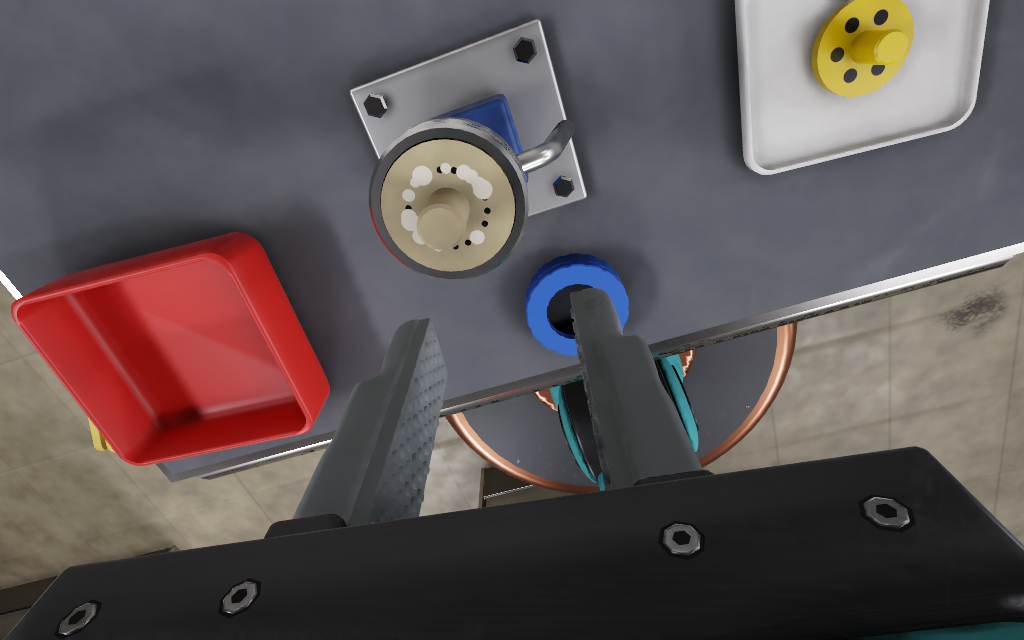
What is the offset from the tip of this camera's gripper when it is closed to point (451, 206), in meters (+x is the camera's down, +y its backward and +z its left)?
(-0.036, 0.003, 0.016)

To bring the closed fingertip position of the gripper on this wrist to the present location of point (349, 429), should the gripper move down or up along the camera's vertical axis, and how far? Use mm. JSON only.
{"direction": "down", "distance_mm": 18}

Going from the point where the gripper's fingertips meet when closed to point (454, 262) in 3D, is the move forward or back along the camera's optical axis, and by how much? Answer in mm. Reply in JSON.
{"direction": "forward", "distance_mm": 25}

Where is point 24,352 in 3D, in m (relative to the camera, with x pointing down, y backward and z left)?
(0.083, -1.337, 1.238)

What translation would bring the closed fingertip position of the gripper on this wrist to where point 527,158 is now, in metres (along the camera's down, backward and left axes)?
(-0.063, -0.037, -0.007)

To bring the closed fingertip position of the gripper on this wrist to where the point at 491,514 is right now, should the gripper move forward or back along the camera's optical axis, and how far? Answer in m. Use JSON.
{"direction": "back", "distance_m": 0.088}

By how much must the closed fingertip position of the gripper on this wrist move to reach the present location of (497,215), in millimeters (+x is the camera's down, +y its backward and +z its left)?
(-38, -18, 3)

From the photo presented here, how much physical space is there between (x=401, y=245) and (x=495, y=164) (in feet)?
0.135

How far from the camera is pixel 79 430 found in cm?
145.3

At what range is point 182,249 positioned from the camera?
0.287 metres

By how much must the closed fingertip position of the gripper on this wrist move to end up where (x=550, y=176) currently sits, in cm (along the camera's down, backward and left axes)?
(-8.0, -12.7, -2.2)

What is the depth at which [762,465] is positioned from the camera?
1.504 meters

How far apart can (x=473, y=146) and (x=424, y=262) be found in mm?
42

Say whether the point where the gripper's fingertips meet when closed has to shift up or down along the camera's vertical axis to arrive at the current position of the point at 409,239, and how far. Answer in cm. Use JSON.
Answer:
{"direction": "up", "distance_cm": 3.1}

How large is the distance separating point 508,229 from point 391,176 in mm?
40

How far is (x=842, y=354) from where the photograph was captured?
1.332m

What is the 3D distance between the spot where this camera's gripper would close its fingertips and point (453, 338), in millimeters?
184

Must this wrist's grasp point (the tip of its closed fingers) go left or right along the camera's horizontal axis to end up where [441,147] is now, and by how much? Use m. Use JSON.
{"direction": "left", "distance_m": 0.020}

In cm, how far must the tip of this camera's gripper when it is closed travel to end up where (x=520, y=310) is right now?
17.1

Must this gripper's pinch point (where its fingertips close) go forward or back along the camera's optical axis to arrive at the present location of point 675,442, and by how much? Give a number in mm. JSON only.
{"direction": "back", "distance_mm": 66}
